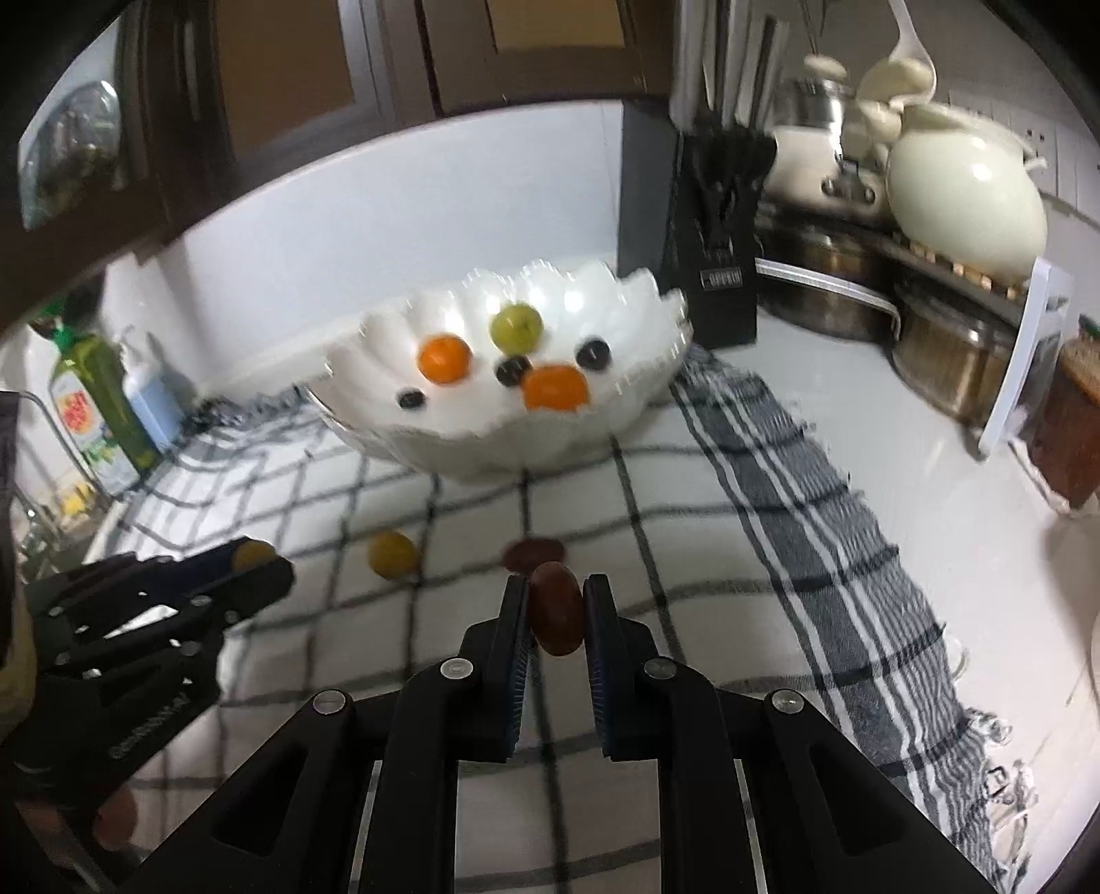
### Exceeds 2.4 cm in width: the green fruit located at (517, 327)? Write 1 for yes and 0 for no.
1

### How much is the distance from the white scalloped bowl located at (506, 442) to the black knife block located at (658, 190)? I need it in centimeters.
About 24.5 cm apart.

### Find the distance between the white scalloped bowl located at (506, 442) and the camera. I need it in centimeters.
Roughly 20.9 cm.

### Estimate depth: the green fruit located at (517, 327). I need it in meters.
About 0.352 m from the camera.

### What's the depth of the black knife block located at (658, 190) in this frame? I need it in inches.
It's 10.9 in away.

